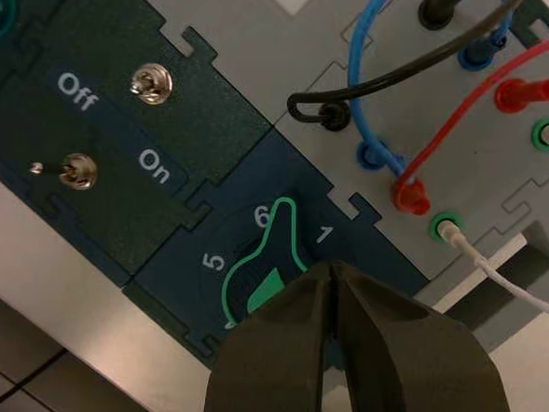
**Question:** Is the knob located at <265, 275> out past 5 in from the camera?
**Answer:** yes

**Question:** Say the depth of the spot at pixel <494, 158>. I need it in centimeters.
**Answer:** 16.0 cm from the camera.

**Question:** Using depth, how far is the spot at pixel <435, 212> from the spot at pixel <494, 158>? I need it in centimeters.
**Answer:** Around 3.3 cm.

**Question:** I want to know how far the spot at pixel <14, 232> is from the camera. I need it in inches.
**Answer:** The depth is 11.7 in.

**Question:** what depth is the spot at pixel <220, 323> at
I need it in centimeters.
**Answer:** Around 19.3 cm.

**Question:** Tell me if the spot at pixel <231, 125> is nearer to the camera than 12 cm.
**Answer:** no

